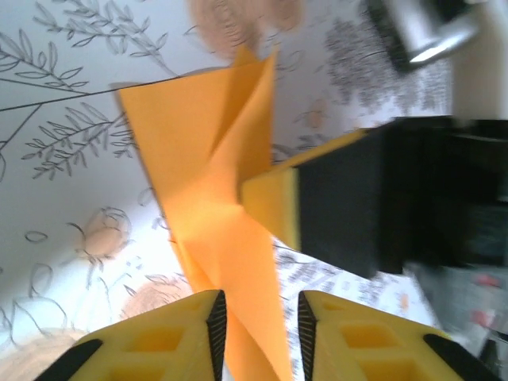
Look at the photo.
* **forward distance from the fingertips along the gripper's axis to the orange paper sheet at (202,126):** 7.1 centimetres.
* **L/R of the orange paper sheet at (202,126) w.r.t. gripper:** Left.
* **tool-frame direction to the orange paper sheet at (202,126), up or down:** Up.
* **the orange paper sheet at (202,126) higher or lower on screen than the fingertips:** Higher.
